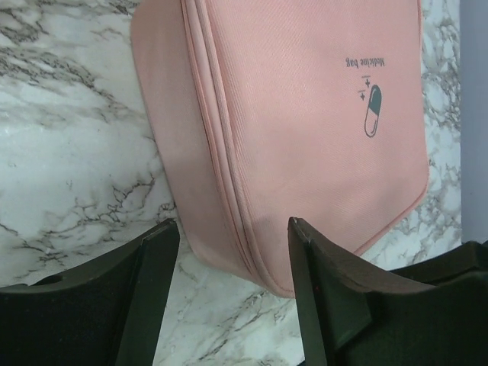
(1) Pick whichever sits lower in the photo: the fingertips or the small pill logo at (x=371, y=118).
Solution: the fingertips
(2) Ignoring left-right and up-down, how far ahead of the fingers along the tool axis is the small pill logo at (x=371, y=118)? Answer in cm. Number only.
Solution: 11
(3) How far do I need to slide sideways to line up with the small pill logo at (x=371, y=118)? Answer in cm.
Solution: right: 10
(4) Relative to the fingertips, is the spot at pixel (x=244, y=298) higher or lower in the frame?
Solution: lower
